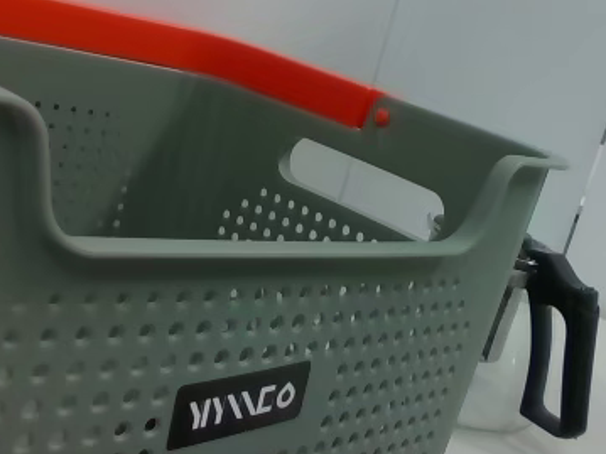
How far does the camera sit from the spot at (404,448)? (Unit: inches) Depth: 17 inches.
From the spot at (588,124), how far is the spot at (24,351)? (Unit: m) Roughly 0.82 meters in a straight line.
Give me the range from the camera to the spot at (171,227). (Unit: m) It's roughly 0.60 meters from the lens.
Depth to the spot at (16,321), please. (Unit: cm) Depth: 26 centimeters.
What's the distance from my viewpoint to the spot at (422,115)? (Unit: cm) 51 centimeters from the camera.
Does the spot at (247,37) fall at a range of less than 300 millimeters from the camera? no
